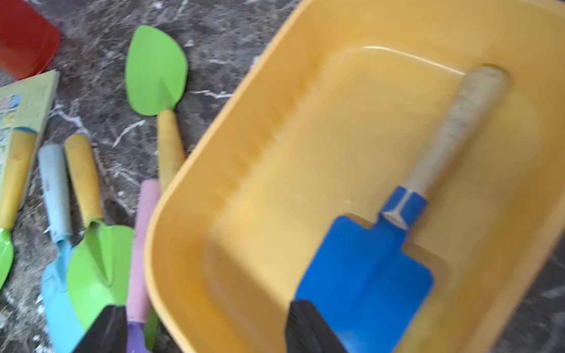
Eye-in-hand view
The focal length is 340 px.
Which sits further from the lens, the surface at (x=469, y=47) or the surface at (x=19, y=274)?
surface at (x=19, y=274)
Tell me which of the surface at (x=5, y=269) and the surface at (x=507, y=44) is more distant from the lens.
surface at (x=5, y=269)
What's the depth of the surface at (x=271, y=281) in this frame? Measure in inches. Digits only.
9.8
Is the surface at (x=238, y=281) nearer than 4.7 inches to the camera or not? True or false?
False.
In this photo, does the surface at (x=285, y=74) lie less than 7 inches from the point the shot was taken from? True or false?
False.
